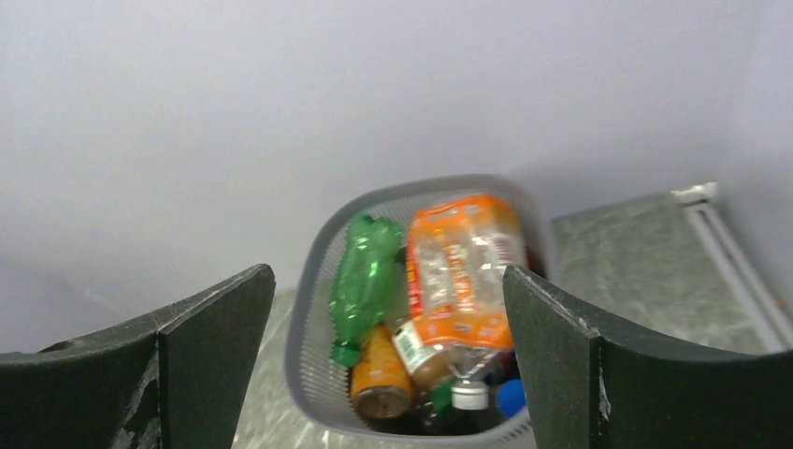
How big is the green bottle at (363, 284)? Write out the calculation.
Real size ≈ 15.5 cm
Edge pixels: (344, 365), (380, 218)
Apparent size = sqrt((380 - 344)^2 + (365 - 218)^2) = 151 px
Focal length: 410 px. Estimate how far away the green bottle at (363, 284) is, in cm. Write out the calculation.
Depth = focal length * real size / apparent size = 410 * 15.5 / 151 = 42.1 cm
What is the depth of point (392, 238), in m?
0.438
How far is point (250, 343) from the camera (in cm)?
12.7
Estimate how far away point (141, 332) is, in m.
0.083
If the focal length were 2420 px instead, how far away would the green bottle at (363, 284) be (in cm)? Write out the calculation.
Depth = focal length * real size / apparent size = 2420 * 15.5 / 151 = 248.4 cm
